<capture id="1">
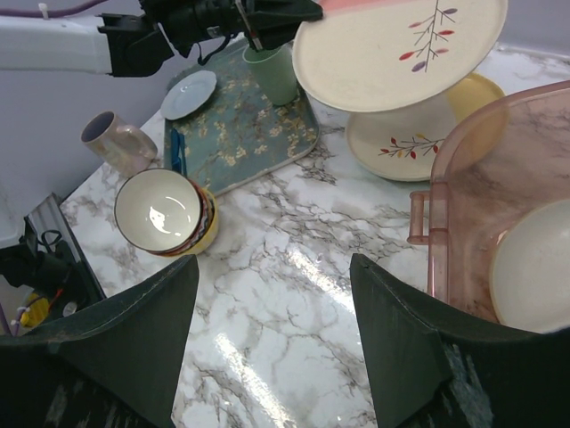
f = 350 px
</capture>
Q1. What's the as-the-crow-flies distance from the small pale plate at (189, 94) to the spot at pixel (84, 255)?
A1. 16.2 inches

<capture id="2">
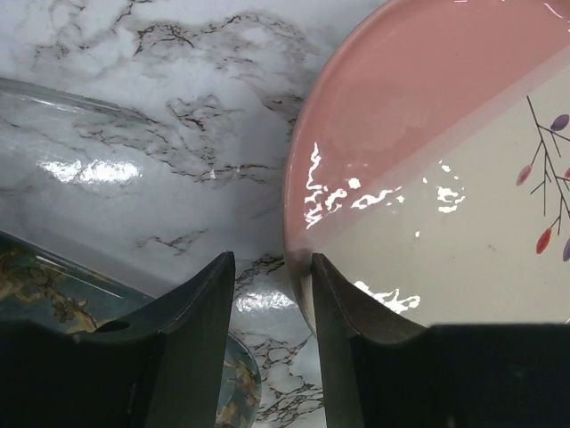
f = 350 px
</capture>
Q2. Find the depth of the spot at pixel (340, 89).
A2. 6.2 inches

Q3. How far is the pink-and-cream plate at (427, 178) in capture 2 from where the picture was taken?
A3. 7.0 inches

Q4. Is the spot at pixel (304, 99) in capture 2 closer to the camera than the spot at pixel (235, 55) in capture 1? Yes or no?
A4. yes

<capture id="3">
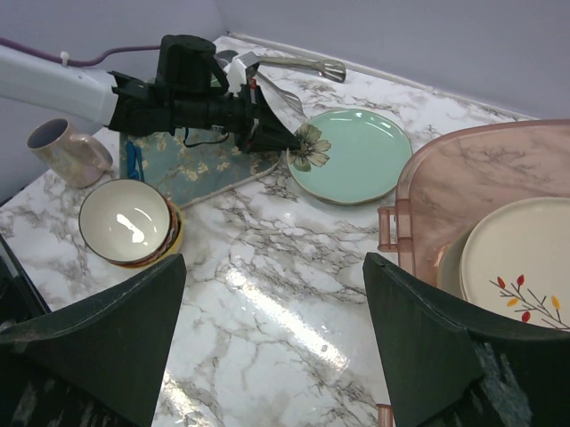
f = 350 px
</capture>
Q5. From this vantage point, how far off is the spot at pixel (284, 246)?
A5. 20.5 inches

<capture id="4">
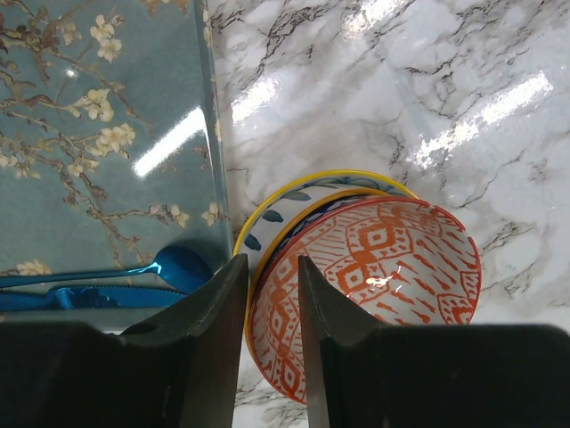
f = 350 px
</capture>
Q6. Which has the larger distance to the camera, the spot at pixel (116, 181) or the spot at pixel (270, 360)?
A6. the spot at pixel (116, 181)

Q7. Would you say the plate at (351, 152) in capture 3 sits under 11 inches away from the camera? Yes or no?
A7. no

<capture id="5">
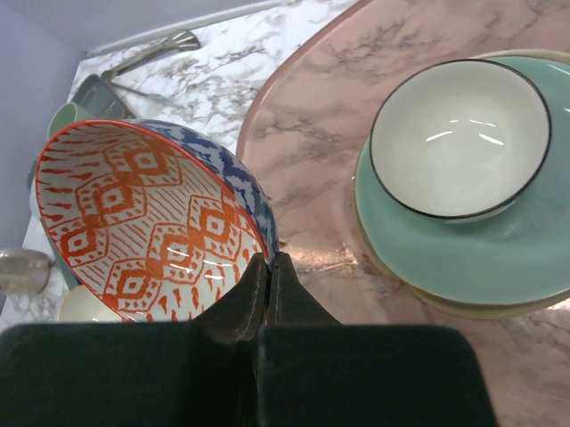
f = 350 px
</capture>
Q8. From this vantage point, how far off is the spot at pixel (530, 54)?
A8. 11.0 inches

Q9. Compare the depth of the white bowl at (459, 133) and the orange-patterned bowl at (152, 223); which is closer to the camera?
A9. the orange-patterned bowl

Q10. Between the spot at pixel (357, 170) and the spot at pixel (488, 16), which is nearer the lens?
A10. the spot at pixel (357, 170)

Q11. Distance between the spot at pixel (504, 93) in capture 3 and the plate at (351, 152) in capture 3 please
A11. 10.6 inches

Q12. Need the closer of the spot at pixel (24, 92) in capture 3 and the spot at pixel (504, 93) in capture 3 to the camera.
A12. the spot at pixel (24, 92) in capture 3

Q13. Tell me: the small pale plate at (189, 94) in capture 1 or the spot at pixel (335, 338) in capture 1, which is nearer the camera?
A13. the spot at pixel (335, 338) in capture 1

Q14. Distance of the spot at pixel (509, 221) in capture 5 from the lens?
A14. 10.1 inches

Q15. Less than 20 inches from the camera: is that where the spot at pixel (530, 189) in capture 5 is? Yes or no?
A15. yes

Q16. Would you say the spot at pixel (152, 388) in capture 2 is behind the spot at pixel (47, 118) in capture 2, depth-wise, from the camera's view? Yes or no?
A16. no

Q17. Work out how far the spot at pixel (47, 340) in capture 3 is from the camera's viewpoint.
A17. 2.6 inches

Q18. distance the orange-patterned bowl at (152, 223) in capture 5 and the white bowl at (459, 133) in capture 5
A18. 8.1 inches

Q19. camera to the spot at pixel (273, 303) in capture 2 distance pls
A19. 7.8 inches

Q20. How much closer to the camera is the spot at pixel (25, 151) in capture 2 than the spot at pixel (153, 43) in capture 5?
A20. 21.9 inches

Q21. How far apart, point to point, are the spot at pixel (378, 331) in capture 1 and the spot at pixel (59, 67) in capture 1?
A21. 19.1 inches

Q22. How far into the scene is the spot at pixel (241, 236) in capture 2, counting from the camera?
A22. 7.3 inches

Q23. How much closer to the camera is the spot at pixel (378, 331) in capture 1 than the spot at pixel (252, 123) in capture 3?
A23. 16.4 inches

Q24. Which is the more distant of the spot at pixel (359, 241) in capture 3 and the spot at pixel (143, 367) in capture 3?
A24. the spot at pixel (359, 241) in capture 3

